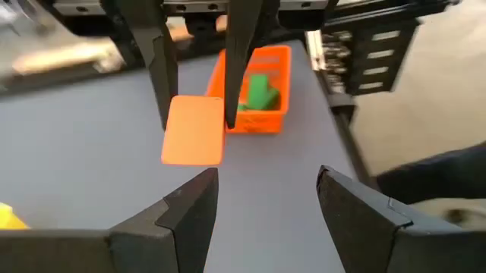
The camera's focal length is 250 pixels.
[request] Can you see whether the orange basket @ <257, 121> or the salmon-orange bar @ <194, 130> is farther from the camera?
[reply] the orange basket
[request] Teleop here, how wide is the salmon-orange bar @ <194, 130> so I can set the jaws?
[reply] 30 mm
